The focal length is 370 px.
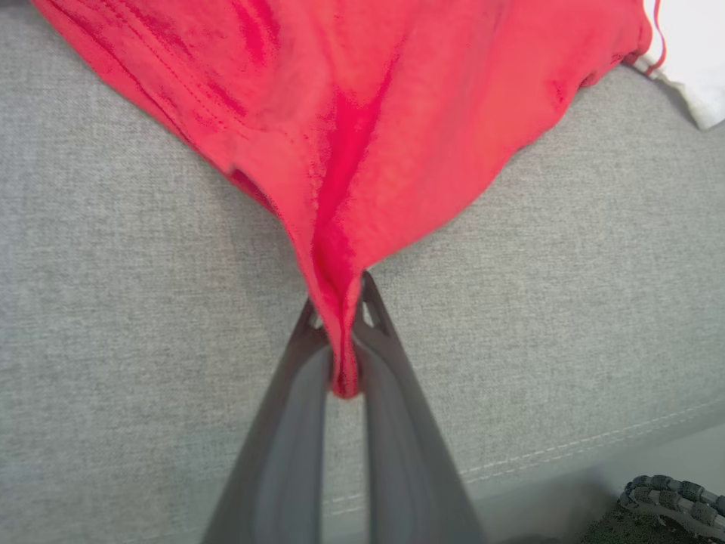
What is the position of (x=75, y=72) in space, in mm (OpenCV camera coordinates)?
(-109, -76, 125)

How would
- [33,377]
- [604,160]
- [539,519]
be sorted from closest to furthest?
[33,377], [539,519], [604,160]

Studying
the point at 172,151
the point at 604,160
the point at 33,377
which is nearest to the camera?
the point at 33,377

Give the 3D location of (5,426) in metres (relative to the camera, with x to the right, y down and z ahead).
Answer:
(-0.109, 0.048, 0.102)

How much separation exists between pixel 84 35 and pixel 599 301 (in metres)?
0.24

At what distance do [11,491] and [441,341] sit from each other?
15.2cm

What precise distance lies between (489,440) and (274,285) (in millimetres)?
109

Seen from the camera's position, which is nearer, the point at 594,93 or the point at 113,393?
the point at 113,393

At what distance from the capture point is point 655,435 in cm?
18.7

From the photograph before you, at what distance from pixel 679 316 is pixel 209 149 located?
0.23 meters

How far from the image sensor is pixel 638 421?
0.18 m

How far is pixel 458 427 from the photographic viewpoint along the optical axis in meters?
0.15

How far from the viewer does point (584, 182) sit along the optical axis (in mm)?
183

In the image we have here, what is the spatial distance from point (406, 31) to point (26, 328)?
0.18m

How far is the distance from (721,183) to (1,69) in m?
0.36

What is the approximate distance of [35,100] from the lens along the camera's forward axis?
0.12 meters

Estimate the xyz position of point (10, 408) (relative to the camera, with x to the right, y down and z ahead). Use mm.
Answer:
(-108, 43, 102)

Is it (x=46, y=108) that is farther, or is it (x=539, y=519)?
(x=539, y=519)

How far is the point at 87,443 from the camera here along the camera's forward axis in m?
0.11

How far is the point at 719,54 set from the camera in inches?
8.76

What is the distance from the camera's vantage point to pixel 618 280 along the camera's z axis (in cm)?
18.2

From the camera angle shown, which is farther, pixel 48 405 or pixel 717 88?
pixel 717 88

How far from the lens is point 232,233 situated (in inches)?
5.12
